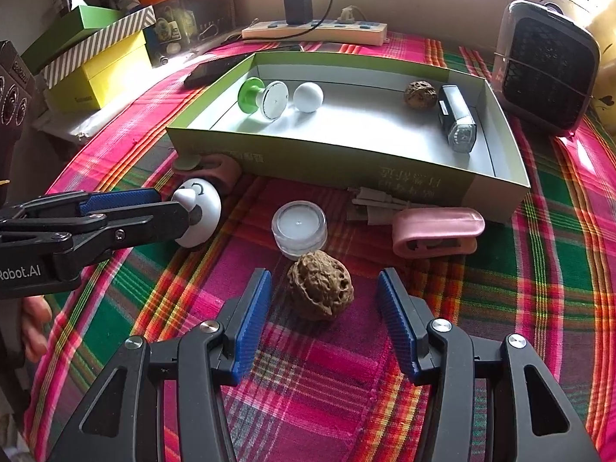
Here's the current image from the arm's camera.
How does the walnut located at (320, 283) compare with the white ball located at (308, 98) in distance from the camera? Answer closer or farther. -> closer
Where is the white ball vertically in the frame compared to the walnut, up or down? -> up
From this view, does the walnut appear narrower than 1cm? -> No.
